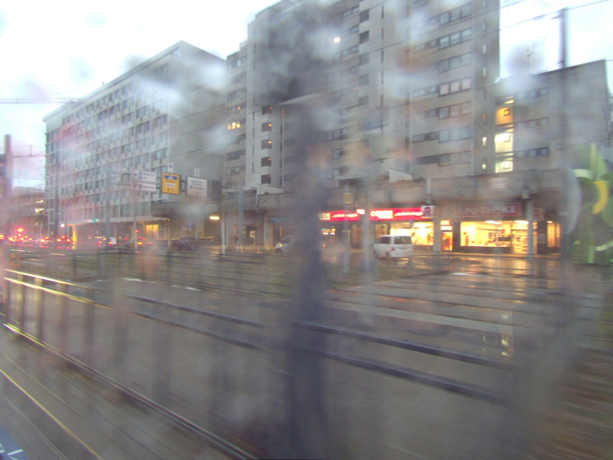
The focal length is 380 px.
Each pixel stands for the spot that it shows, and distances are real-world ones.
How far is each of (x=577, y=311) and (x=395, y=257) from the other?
21.2m

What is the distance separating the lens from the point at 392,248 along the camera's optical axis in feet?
95.7

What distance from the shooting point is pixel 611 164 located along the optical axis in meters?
26.7

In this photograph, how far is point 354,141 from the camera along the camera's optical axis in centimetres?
628

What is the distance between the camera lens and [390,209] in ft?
143

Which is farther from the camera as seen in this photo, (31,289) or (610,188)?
(610,188)

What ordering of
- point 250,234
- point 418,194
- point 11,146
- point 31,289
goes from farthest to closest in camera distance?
point 250,234 > point 418,194 > point 31,289 > point 11,146

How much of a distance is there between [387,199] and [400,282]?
24.2 meters

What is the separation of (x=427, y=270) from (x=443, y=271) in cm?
150

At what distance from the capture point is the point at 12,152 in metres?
7.80

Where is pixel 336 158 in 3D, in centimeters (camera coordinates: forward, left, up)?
(5597, -431, 1018)

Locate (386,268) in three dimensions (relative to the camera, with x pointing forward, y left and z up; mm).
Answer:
(18880, -3885, -1831)

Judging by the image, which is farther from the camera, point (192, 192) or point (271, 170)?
point (271, 170)

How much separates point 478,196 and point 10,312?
3149 centimetres

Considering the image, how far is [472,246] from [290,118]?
40.2 m

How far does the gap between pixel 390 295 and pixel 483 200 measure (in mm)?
32285

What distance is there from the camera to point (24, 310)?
7.23 m

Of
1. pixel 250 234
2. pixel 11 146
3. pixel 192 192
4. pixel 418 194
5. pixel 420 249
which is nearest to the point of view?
pixel 11 146

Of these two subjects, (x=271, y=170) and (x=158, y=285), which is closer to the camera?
(x=158, y=285)

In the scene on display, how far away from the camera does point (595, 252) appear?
2712 centimetres

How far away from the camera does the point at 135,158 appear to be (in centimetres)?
6926

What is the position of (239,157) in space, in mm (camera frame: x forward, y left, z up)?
(68697, 12186, 12696)

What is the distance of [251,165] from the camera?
63.3 metres
